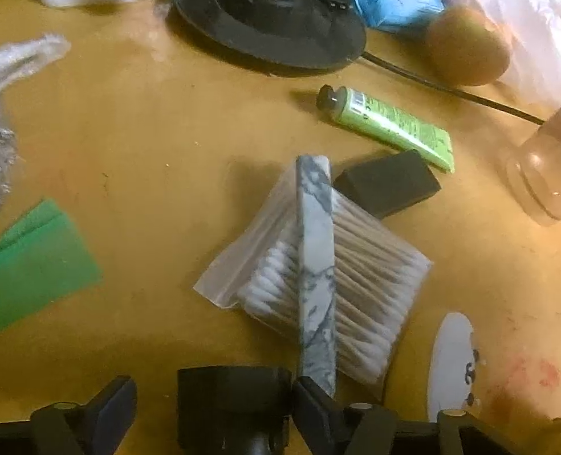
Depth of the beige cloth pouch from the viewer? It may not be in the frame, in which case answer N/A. N/A
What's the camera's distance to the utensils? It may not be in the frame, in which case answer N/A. N/A
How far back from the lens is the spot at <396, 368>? Approximately 15.4 centimetres
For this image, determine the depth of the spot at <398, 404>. Approximately 14.4 centimetres
